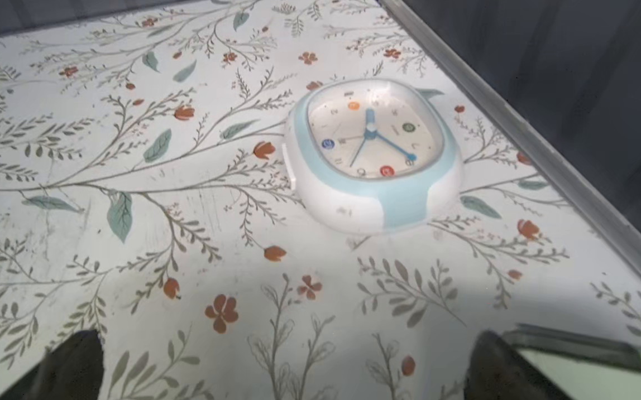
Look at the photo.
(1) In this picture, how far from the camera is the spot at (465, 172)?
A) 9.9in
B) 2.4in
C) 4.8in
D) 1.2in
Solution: A
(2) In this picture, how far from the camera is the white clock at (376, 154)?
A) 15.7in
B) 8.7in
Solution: B
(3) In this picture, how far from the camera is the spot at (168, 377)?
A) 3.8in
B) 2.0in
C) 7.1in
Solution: C
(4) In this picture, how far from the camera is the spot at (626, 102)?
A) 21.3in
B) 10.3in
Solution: B
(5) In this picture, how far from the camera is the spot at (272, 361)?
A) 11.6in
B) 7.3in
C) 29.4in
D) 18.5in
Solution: B
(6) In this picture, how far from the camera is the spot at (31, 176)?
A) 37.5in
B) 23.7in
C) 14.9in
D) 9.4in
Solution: D
